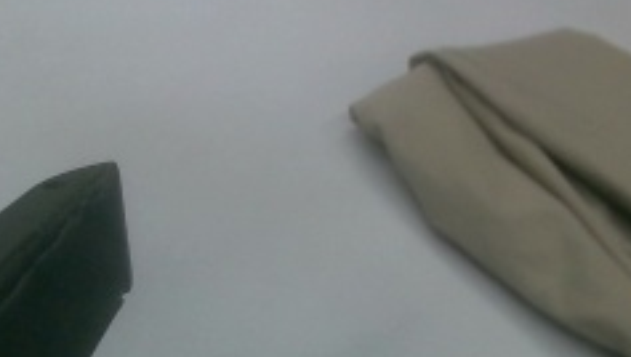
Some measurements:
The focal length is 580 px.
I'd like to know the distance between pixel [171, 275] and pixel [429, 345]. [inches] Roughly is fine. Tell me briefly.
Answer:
3 inches
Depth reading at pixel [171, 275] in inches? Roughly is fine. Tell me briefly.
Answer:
Roughly 8 inches from the viewpoint.
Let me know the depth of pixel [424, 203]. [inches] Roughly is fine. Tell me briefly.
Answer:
9 inches.
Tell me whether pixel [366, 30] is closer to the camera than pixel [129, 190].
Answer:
Nope.
